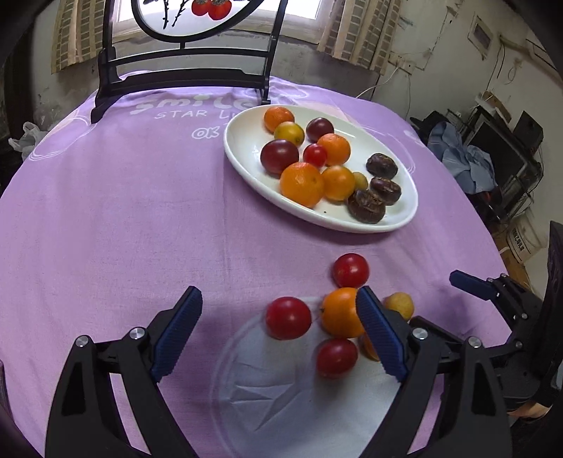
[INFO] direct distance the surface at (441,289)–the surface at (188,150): 0.346 m
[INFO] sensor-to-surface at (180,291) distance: 0.144 m
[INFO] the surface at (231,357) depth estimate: 0.126 m
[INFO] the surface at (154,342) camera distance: 0.066 m
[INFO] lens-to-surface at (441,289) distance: 0.194 m
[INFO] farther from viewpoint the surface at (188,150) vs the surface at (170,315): the surface at (188,150)
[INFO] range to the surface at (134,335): 0.065 m
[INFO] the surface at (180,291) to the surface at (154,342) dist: 0.081 m
